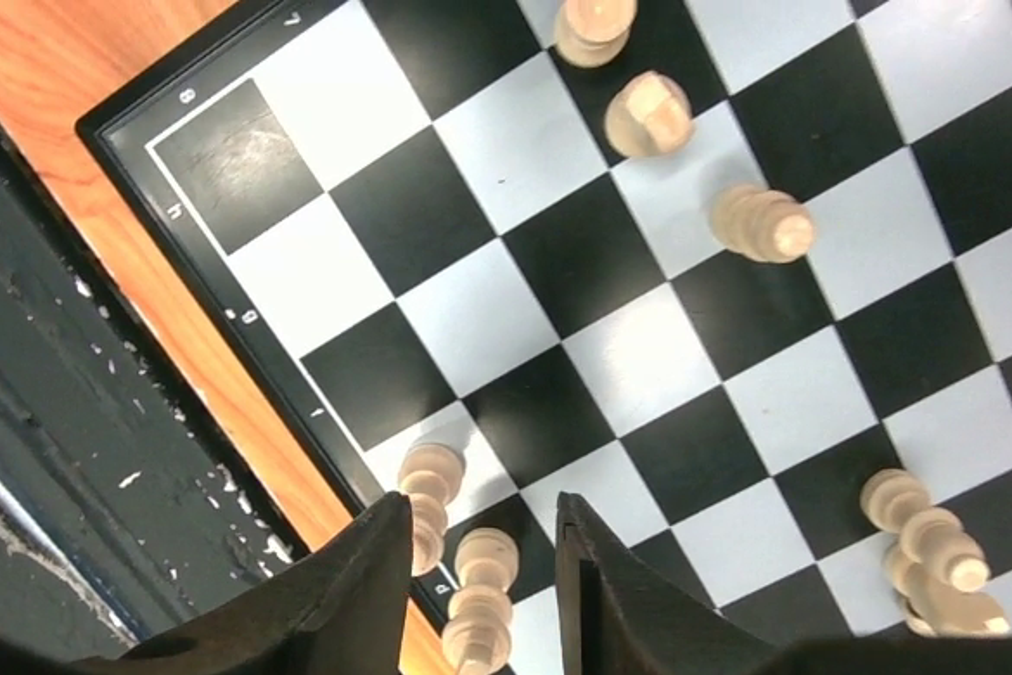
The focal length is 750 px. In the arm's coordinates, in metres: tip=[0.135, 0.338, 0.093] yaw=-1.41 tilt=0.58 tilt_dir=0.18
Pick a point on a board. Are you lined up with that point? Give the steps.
Board: at (474, 289)
Where the gripper would land: (493, 423)
Gap right in the picture ~ -0.004 m
Gap up in the picture ~ 0.036 m
Picture right, in the arm's axes = (cos(yaw), sin(yaw)) = (cos(-1.41), sin(-1.41)) = (0.160, -0.987)
Picture up, in the arm's axes = (-sin(yaw), cos(yaw)) = (0.987, 0.160)
Move = gap right * picture right + gap up * picture up = -0.004 * (0.160, -0.987) + 0.036 * (0.987, 0.160) = (0.035, 0.010) m
Goal = tip + move = (0.135, 0.338) + (0.035, 0.010) = (0.170, 0.348) m
Length of the move = sqrt(0.035**2 + 0.010**2) = 0.036 m
Lined up (within 0.02 m)? 0.036 >= 0.02, so no
